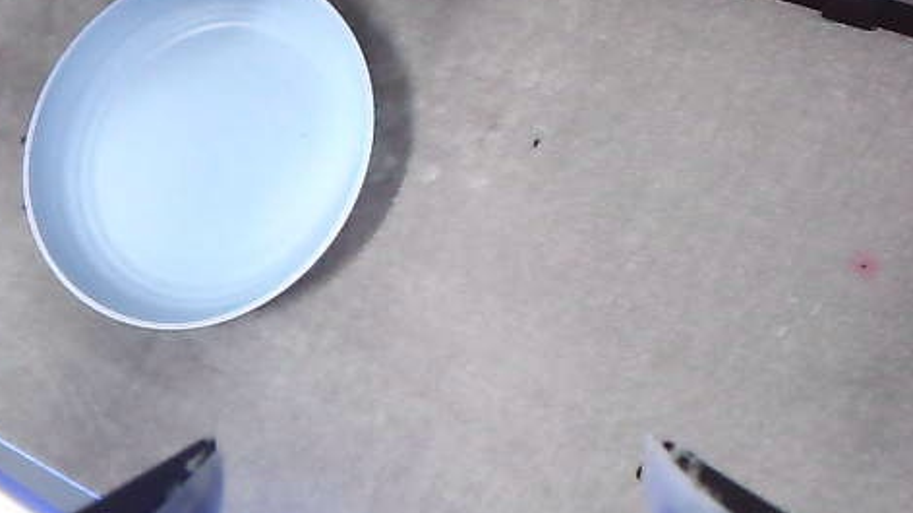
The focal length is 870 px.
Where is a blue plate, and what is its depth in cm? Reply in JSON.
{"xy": [202, 144], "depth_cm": 47.7}
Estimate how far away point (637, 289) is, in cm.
40.5
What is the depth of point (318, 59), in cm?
46.5
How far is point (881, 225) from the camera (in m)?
0.385
